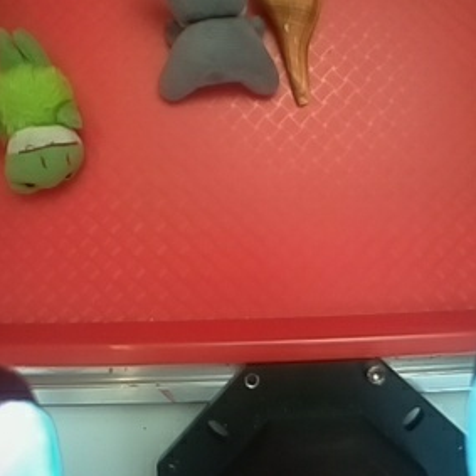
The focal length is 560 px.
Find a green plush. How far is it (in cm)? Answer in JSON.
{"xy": [32, 116], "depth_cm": 25.4}
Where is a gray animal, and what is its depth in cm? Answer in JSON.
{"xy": [207, 24], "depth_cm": 25.5}
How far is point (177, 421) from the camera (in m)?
0.277
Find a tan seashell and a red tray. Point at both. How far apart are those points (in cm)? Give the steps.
Tan seashell: pixel (290, 17), depth ≈ 26.9 cm
Red tray: pixel (259, 261), depth ≈ 28.1 cm
Offset across the image ≈ 12.1 cm
Depth offset = 28.1 - 26.9 = 1.2 cm
Distance = √(offset across the image² + depth offset²) = √(12.1² + 1.2²) = 12.2 cm
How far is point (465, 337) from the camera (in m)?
0.271
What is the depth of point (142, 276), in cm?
27.9
